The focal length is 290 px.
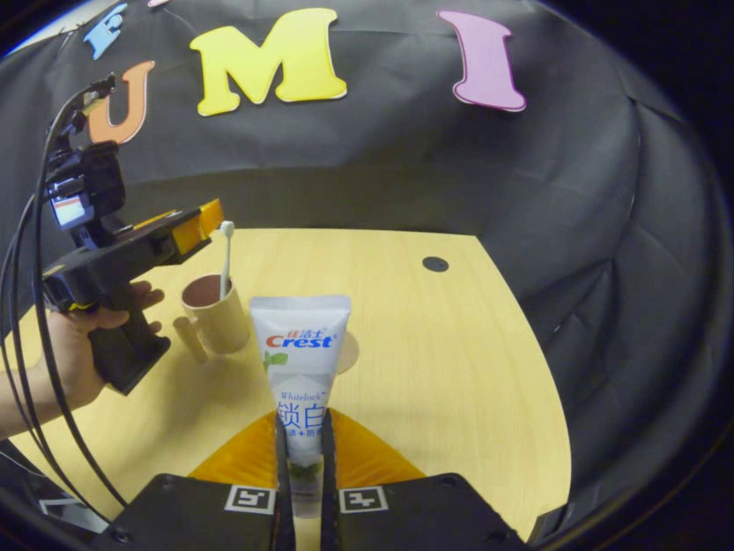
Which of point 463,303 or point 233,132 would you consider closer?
point 463,303

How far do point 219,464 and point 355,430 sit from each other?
62 mm

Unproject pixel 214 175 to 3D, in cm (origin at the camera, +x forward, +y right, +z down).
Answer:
(56.3, -34.6, -27.6)

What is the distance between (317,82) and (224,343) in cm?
58.2

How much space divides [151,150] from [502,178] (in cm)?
85.2

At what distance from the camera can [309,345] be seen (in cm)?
9.5

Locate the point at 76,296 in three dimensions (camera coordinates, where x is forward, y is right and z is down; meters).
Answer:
(0.096, -0.162, 0.011)

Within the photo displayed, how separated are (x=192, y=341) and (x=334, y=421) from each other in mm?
234

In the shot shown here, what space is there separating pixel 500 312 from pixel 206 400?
454 mm

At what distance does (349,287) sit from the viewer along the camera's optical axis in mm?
467

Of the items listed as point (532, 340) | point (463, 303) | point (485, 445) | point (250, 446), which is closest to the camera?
point (250, 446)

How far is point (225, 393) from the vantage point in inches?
10.93

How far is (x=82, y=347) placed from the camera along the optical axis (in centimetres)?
11.4

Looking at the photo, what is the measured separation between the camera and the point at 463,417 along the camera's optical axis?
27.7 centimetres

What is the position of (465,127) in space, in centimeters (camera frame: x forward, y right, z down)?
(48.7, 22.0, -34.3)

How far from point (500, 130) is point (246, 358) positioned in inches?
26.13

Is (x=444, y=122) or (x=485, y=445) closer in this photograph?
(x=485, y=445)

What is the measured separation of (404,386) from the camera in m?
0.314

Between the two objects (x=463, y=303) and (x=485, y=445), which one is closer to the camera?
(x=485, y=445)

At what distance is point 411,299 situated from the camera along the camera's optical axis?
1.485 feet

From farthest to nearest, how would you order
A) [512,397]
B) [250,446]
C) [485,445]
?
[512,397] > [485,445] > [250,446]

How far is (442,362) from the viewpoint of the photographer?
347 millimetres

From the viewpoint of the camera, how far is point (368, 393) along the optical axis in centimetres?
30.2
